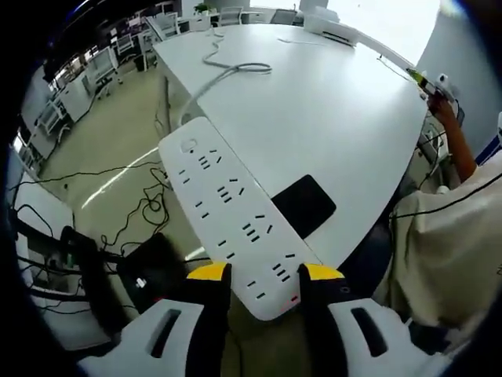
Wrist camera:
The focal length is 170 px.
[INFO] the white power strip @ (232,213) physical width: 7.2 cm
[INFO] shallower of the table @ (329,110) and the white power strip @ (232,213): The white power strip
